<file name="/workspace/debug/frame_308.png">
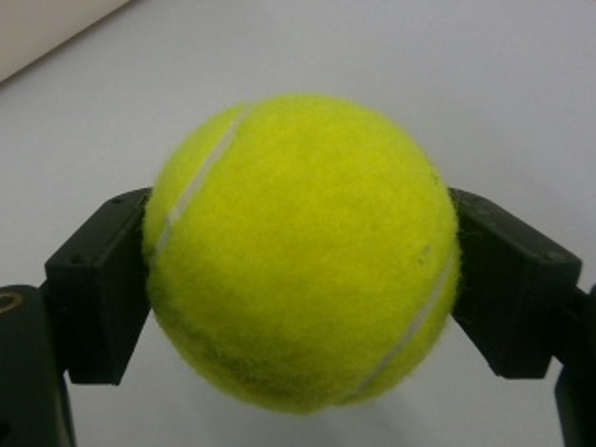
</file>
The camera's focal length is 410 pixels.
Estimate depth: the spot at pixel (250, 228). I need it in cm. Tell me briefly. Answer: Looks like 7.2 cm.
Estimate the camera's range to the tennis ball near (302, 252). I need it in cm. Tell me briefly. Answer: I'd estimate 7.1 cm.
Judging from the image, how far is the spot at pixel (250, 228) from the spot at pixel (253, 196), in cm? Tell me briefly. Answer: Roughly 0.6 cm.
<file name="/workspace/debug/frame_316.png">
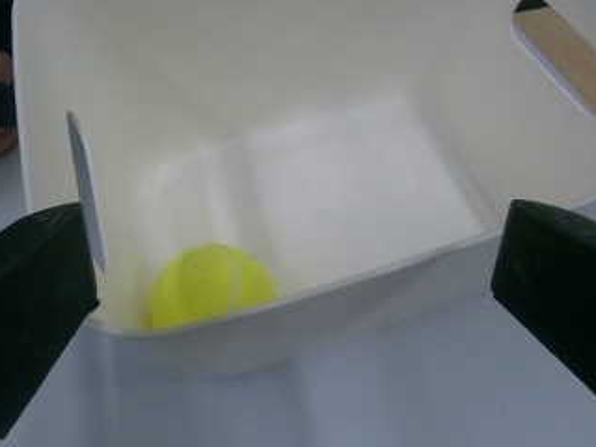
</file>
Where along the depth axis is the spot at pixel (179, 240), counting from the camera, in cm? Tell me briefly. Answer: I'd estimate 27.0 cm.
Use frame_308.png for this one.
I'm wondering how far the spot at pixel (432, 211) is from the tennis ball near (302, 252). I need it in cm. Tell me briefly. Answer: Around 2.7 cm, point to point.
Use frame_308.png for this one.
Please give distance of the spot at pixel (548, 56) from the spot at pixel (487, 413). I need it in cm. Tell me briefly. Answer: Close to 19.0 cm.
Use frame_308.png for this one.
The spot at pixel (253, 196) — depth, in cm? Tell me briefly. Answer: Its depth is about 7.3 cm.
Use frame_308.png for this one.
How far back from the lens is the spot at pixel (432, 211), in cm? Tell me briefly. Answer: Roughly 8.0 cm from the viewpoint.
